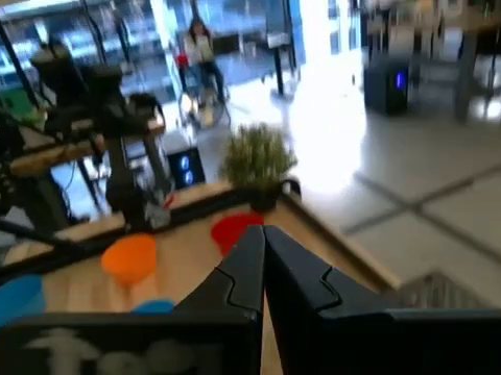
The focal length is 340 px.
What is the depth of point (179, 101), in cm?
430.8
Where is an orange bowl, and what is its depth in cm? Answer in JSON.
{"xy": [128, 260], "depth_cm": 74.2}
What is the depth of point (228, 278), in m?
0.070
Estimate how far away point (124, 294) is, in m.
0.681
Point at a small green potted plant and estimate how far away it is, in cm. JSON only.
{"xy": [258, 161], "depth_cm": 73.2}
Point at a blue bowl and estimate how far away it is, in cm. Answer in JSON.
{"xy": [15, 301], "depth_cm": 69.1}
